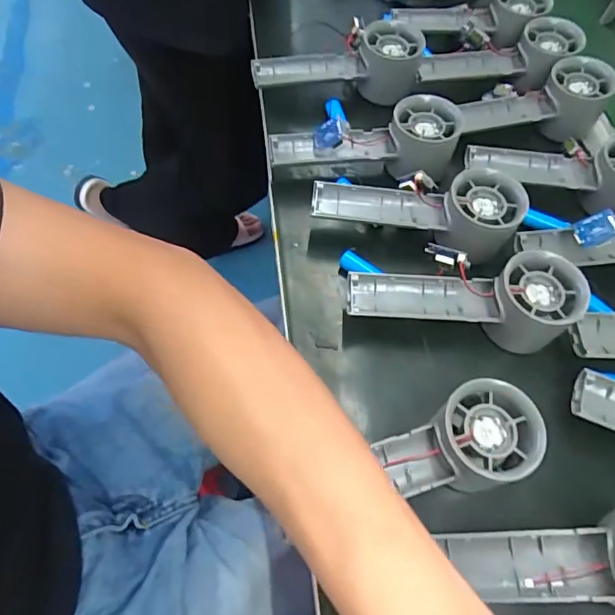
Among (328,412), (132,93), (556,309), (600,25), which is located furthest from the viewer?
(132,93)

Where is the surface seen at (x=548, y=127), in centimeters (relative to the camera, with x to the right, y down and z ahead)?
(22.4, -16.7, 45.9)

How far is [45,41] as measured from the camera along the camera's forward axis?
58.74 inches

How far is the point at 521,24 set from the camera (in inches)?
18.71

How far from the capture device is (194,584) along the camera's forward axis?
434mm

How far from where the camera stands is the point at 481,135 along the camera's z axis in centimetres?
43.0

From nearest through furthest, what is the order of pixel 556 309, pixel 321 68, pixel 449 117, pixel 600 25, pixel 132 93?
pixel 556 309, pixel 449 117, pixel 321 68, pixel 600 25, pixel 132 93

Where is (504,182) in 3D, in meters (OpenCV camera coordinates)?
(0.150, -0.095, 0.379)

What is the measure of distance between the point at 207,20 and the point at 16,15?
1355mm

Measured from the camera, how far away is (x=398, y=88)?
1.533 feet

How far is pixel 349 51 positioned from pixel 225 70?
0.177 m

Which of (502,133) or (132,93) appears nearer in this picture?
(502,133)

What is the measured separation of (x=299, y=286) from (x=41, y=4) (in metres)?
1.569

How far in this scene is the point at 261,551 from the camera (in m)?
0.473

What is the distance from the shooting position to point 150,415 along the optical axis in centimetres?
51.8

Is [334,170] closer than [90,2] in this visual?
Yes

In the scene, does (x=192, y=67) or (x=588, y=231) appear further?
(x=192, y=67)

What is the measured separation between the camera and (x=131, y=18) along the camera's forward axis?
1.907 ft

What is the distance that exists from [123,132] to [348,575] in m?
1.608

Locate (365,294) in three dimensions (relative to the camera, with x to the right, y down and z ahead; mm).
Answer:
(42, -10, 364)

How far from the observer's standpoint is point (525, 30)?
0.464m

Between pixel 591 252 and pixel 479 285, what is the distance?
9.4cm

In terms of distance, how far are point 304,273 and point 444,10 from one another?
1.085 feet
